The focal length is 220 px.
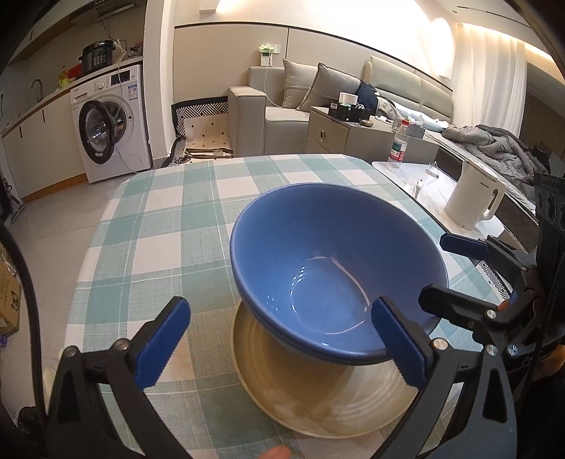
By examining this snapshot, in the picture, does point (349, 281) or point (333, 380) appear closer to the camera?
point (333, 380)

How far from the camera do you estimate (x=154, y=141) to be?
1.24 meters

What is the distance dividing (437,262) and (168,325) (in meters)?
0.18

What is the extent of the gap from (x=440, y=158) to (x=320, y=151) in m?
1.07

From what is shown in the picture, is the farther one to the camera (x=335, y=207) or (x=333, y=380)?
(x=335, y=207)

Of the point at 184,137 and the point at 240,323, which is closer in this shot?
the point at 240,323

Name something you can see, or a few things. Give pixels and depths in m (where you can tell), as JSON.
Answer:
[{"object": "white kettle", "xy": [473, 205]}, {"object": "sofa", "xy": [275, 106]}, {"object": "green-and-white checked cloth", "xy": [159, 230], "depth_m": 0.298}, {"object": "water bottle", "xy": [399, 141]}, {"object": "cream plate", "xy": [318, 395], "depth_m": 0.143}]

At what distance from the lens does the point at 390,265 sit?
18.2 centimetres

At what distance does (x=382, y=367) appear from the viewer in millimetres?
163

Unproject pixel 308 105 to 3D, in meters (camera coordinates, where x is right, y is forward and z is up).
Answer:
(0.212, 1.451, 0.994)

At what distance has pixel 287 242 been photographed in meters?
0.20

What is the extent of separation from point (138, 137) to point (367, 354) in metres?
1.63

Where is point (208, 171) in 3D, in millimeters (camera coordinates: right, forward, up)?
(-158, 442, 137)

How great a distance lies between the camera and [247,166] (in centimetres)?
47.4

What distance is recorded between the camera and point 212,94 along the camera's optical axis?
154.4 cm

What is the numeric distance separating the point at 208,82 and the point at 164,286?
190.6 cm

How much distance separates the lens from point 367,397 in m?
0.14

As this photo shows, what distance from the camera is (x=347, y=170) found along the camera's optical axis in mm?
507
